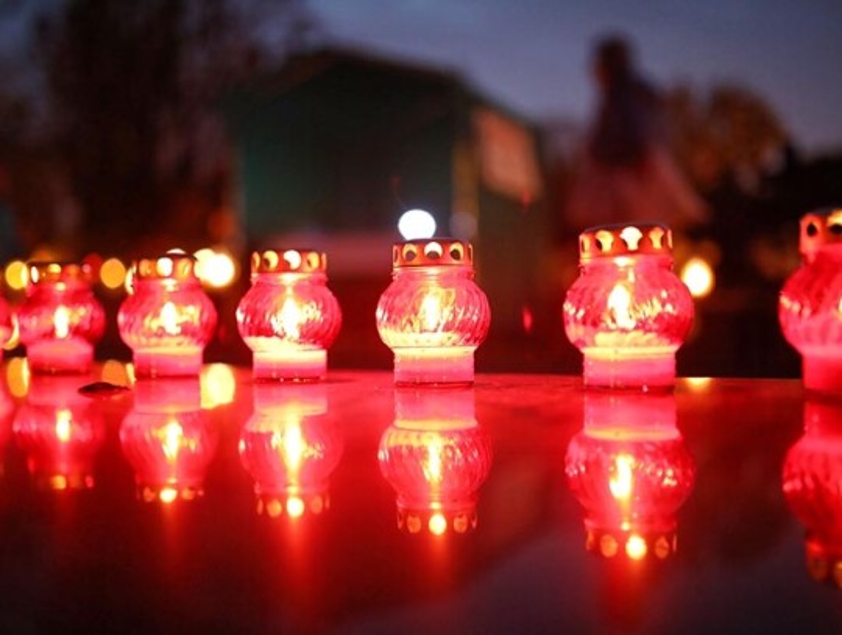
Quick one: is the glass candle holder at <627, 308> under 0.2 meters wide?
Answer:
yes
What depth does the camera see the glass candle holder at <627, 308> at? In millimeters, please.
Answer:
1059
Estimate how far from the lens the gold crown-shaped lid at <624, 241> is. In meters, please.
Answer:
1.047
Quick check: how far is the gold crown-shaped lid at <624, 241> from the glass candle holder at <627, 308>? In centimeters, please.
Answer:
4.8
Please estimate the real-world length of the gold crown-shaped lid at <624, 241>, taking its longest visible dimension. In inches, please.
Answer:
2.5
